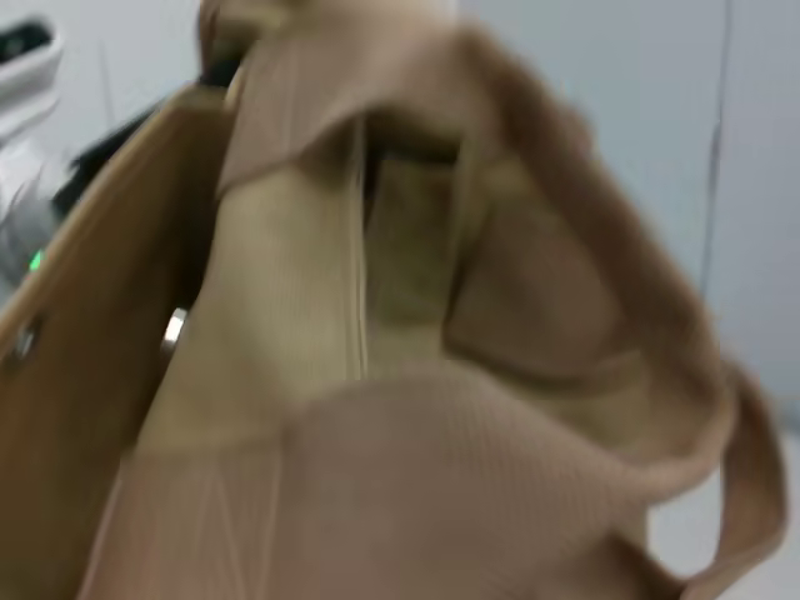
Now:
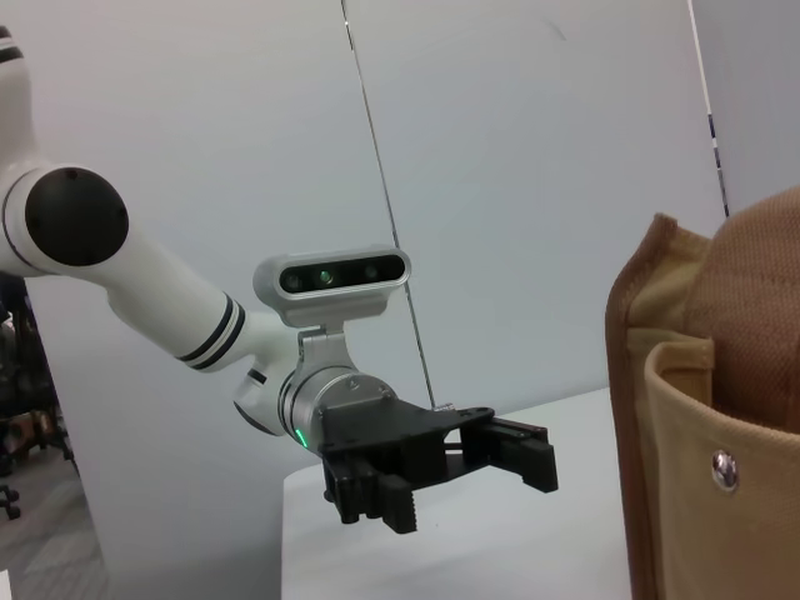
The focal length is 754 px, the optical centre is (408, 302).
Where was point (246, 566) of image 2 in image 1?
out of view
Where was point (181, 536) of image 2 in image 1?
out of view
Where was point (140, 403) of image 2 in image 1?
out of view
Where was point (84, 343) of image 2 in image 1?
out of view
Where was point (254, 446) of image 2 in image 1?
out of view
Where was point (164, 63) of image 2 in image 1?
out of view
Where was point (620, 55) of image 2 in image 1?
out of view
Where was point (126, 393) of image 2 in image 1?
out of view
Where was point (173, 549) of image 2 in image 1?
out of view
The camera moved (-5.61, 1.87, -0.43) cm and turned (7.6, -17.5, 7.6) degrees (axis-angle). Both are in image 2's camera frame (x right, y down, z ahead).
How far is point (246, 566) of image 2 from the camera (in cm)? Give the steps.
Same point in image 1: out of view, so can't triangulate
Depth by eye ≈ 85.6 cm
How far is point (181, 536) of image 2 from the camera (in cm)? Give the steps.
Same point in image 1: out of view, so can't triangulate
Depth by eye ≈ 84.1 cm
